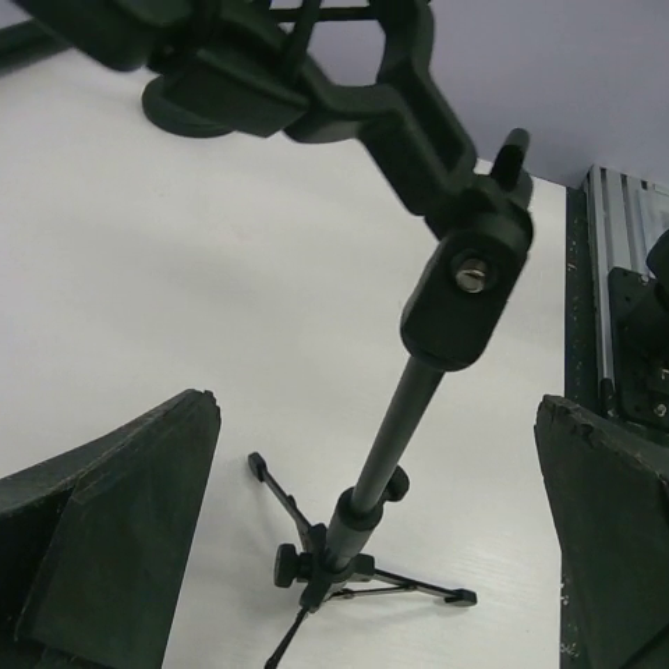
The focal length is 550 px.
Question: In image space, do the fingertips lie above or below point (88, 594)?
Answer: Above

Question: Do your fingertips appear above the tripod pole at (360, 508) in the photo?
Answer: Yep

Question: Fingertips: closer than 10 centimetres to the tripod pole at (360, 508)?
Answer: Yep

